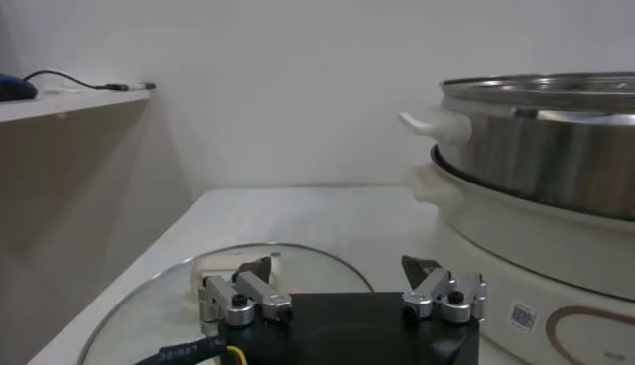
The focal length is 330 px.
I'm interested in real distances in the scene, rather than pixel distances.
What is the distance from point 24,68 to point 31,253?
44.6 centimetres

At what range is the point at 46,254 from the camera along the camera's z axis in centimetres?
79.5

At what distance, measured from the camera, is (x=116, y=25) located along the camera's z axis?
0.601m

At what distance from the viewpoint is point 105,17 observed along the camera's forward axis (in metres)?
0.597

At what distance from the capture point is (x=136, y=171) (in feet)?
2.296

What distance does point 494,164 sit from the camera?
24.0cm

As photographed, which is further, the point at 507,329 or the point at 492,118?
the point at 507,329

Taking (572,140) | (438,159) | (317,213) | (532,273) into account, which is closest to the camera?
(572,140)

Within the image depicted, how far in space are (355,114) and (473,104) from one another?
0.389 m

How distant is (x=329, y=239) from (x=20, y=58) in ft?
2.305

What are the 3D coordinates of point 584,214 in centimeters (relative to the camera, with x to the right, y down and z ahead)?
(16.3, 1.8, 19.8)

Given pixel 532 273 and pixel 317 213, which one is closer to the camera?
pixel 532 273

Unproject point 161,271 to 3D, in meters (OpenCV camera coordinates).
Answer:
(-0.204, 0.109, 0.414)

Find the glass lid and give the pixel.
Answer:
(170, 297)

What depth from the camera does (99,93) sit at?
1.748ft

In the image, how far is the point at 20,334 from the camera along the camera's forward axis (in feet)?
2.954

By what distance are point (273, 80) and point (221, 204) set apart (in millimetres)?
253

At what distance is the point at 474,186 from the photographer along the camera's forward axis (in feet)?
0.835
